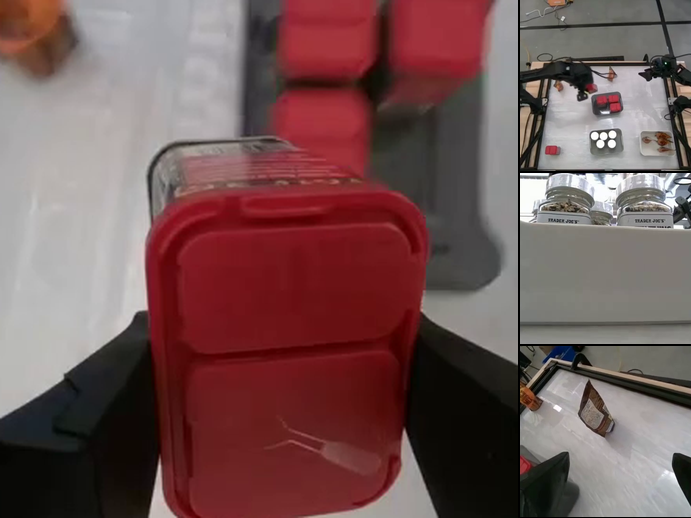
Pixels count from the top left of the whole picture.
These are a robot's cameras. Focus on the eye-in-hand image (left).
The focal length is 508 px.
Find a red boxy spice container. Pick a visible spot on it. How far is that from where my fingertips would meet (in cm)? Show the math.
Where the fingertips would meet: pixel (278, 341), depth ≈ 11.0 cm
Red boxy spice container: pixel (284, 355), depth ≈ 8.8 cm
Ahead = object depth - fingertip depth = 8.8 - 11.0 = -2.2 cm
Right of the fingertips ≈ -0.1 cm
Down from the fingertips ≈ -0.1 cm
Total distance = sqrt(ahead^2 + right^2 + down^2) = sqrt((-2.2)^2 + (-0.1)^2 + (-0.1)^2) = 2.2 cm
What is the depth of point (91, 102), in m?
0.35
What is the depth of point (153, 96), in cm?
34.7
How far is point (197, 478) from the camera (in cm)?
9.2
